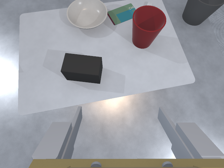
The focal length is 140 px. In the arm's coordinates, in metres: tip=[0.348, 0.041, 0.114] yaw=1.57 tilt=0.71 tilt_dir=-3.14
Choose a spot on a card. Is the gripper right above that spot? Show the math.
Card: pixel (121, 14)
Where the gripper would land if lowered straight down: (113, 125)
Offset right in the picture ≈ 0.025 m
Offset up in the picture ≈ 0.320 m
Picture right, in the arm's axes = (cos(yaw), sin(yaw)) = (cos(1.57), sin(1.57)) = (0.001, 1.000)
Picture up, in the arm's axes = (-sin(yaw), cos(yaw)) = (-1.000, 0.001)
Move = offset right × picture right + offset up × picture up = 0.025 × (0.001, 1.000) + 0.320 × (-1.000, 0.001) = (-0.320, 0.025) m
New position = tip + move = (0.348, 0.041) + (-0.320, 0.025) = (0.028, 0.066) m
Length of the move = √((-0.320)² + 0.025²) = 0.321 m
Lined up (within 0.02 m)? 0.321 ≥ 0.02, so no
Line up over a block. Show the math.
Block: pixel (82, 68)
Where the gripper would land if lowered straight down: (113, 125)
Offset right in the picture ≈ -0.068 m
Offset up in the picture ≈ 0.115 m
Picture right, in the arm's axes = (cos(yaw), sin(yaw)) = (cos(1.57), sin(1.57)) = (0.001, 1.000)
Picture up, in the arm's axes = (-sin(yaw), cos(yaw)) = (-1.000, 0.001)
Move = offset right × picture right + offset up × picture up = -0.068 × (0.001, 1.000) + 0.115 × (-1.000, 0.001) = (-0.115, -0.068) m
New position = tip + move = (0.348, 0.041) + (-0.115, -0.068) = (0.233, -0.027) m
Length of the move = √((-0.115)² + (-0.068)²) = 0.134 m
Lined up before the move (within 0.02 m)? 0.134 ≥ 0.02, so no
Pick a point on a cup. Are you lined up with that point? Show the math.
Cup: pixel (147, 22)
Where the gripper would land if lowered straight down: (113, 125)
Offset right in the picture ≈ 0.087 m
Offset up in the picture ≈ 0.255 m
Picture right, in the arm's axes = (cos(yaw), sin(yaw)) = (cos(1.57), sin(1.57)) = (0.001, 1.000)
Picture up, in the arm's axes = (-sin(yaw), cos(yaw)) = (-1.000, 0.001)
Move = offset right × picture right + offset up × picture up = 0.087 × (0.001, 1.000) + 0.255 × (-1.000, 0.001) = (-0.255, 0.087) m
New position = tip + move = (0.348, 0.041) + (-0.255, 0.087) = (0.093, 0.128) m
Length of the move = √((-0.255)² + 0.087²) = 0.269 m
Lined up (within 0.02 m)? 0.269 ≥ 0.02, so no
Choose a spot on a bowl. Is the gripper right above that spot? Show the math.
Bowl: pixel (86, 13)
Where the gripper would land if lowered straight down: (113, 125)
Offset right in the picture ≈ -0.077 m
Offset up in the picture ≈ 0.315 m
Picture right, in the arm's axes = (cos(yaw), sin(yaw)) = (cos(1.57), sin(1.57)) = (0.001, 1.000)
Picture up, in the arm's axes = (-sin(yaw), cos(yaw)) = (-1.000, 0.001)
Move = offset right × picture right + offset up × picture up = -0.077 × (0.001, 1.000) + 0.315 × (-1.000, 0.001) = (-0.315, -0.077) m
New position = tip + move = (0.348, 0.041) + (-0.315, -0.077) = (0.033, -0.036) m
Length of the move = √((-0.315)² + (-0.077)²) = 0.324 m
Lined up (within 0.02 m)? 0.324 ≥ 0.02, so no
